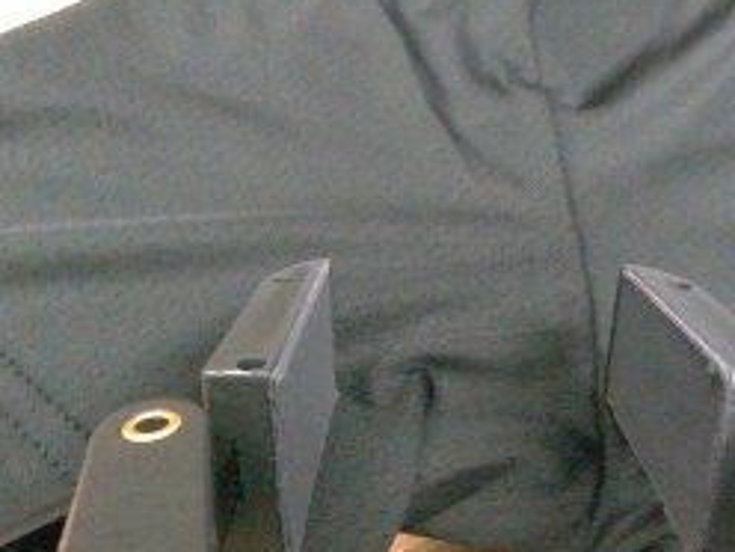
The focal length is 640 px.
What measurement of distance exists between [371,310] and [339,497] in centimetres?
3.4

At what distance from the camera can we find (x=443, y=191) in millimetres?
139

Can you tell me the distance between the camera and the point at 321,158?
14.3 centimetres

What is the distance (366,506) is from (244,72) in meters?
0.108

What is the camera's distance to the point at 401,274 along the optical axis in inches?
5.00

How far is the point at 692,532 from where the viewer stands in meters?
0.074

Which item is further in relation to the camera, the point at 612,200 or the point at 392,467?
the point at 612,200

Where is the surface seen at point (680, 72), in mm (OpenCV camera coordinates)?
(82, -53, 163)

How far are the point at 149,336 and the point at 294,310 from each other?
36mm

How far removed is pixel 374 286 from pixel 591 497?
0.054 m

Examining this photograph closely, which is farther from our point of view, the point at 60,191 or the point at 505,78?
the point at 505,78

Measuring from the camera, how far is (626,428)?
9.0 centimetres

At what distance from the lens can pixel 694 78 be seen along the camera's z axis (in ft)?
0.530

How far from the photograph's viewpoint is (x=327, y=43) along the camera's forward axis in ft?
0.536

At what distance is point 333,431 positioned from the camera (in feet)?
0.317

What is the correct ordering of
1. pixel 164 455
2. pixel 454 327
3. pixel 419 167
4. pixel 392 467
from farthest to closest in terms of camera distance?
pixel 419 167, pixel 454 327, pixel 392 467, pixel 164 455

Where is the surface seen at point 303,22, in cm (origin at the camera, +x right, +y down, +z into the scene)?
(-1.6, -6.5, 16.7)

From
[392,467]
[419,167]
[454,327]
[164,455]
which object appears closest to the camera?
[164,455]

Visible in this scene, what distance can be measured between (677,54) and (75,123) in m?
0.150

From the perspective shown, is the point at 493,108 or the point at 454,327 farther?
the point at 493,108

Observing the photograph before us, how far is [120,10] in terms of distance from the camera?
0.544ft

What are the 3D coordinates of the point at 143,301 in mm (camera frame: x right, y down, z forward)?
(-42, 5, 123)

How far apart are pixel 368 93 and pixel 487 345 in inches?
2.90
